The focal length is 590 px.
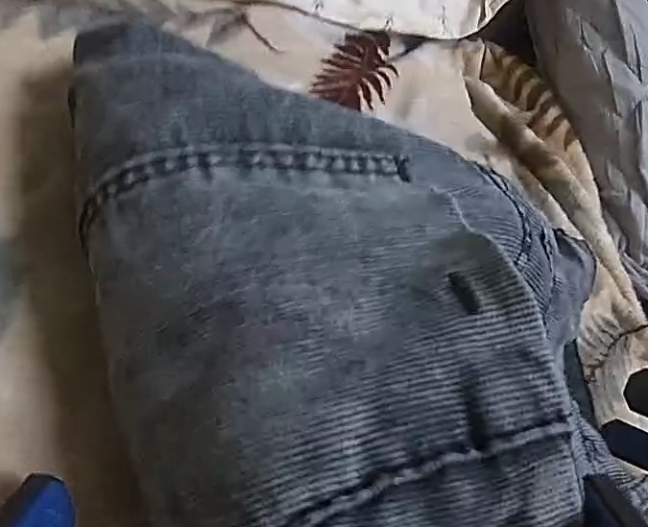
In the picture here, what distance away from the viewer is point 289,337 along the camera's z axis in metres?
0.11

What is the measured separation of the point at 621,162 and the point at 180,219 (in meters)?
0.45

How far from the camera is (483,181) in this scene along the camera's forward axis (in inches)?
6.67

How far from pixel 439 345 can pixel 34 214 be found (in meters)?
0.12

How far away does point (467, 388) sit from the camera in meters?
0.10

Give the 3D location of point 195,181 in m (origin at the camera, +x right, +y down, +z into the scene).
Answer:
(-0.029, -0.019, 0.131)

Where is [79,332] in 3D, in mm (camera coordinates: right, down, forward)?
(-64, 18, 145)

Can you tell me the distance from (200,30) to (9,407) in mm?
207

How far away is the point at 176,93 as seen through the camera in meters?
0.14

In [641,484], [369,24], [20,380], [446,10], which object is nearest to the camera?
[20,380]

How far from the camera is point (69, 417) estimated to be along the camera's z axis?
0.13 meters

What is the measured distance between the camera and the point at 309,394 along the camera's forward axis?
0.334 ft

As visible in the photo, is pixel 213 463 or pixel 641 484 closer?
pixel 213 463

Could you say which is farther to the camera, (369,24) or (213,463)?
(369,24)

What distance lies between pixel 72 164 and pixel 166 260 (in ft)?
0.25

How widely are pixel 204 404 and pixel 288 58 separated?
0.825 feet

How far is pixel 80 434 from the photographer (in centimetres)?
12.8

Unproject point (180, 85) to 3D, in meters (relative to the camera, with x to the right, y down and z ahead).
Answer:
(-0.037, -0.046, 0.145)

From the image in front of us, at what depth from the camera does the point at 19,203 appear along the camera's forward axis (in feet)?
0.51

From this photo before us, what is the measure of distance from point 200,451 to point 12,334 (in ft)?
0.21

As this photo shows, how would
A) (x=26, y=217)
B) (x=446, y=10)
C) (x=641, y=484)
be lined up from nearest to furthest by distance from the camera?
(x=26, y=217) → (x=641, y=484) → (x=446, y=10)

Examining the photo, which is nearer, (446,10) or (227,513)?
(227,513)

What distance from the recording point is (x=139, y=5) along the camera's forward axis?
252 millimetres
